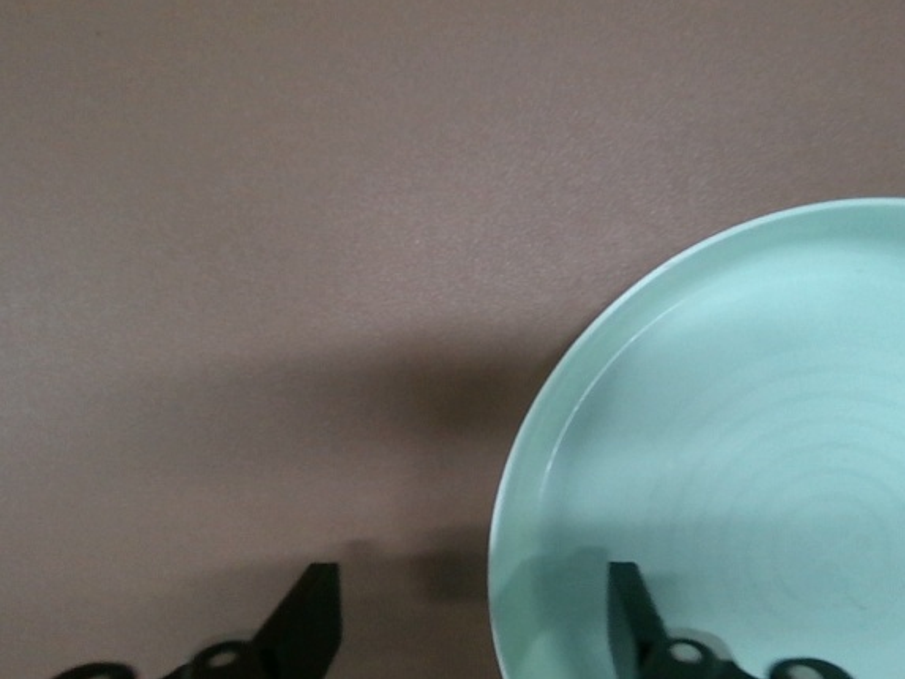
To reach the plate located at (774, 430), the hand has to go right.
